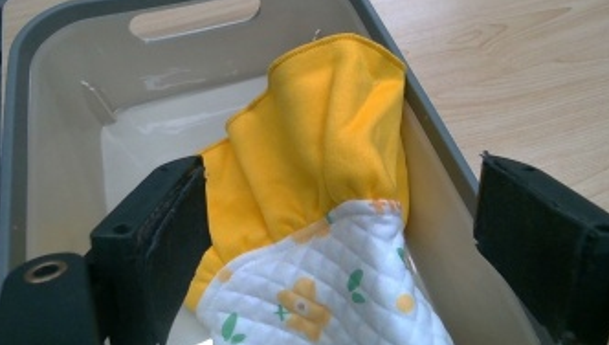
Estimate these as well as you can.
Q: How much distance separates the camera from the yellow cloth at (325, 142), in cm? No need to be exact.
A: The camera is 17 cm from the yellow cloth at (325, 142).
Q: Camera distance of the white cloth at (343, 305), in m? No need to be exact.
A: The depth is 0.18 m.
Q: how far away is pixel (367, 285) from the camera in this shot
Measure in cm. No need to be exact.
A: 16 cm or so.
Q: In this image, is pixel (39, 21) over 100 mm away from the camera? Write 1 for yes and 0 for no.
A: 1
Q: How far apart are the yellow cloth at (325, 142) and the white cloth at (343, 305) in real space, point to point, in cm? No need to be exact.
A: Around 7 cm, point to point.
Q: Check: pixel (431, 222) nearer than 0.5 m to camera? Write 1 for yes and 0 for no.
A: 1
